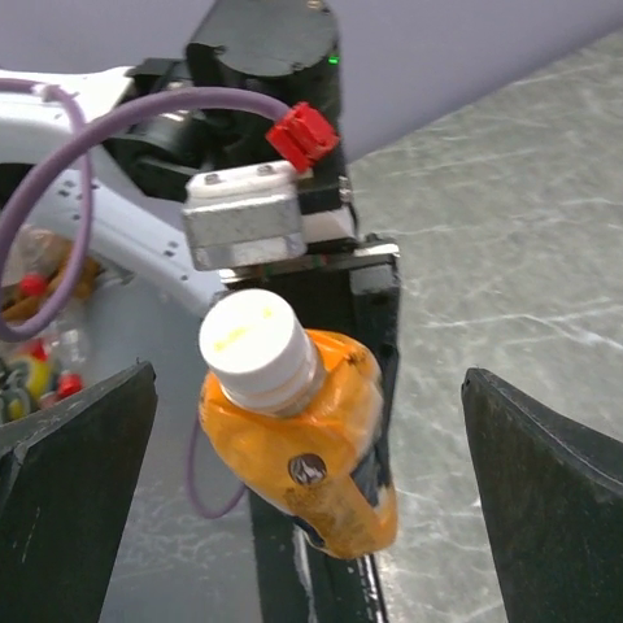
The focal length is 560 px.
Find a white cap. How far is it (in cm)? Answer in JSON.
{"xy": [258, 353], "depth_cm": 15.7}
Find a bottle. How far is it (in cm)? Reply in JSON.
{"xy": [292, 395], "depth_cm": 16.8}
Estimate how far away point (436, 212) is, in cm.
70.0
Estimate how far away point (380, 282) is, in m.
0.24
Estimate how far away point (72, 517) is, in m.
0.10
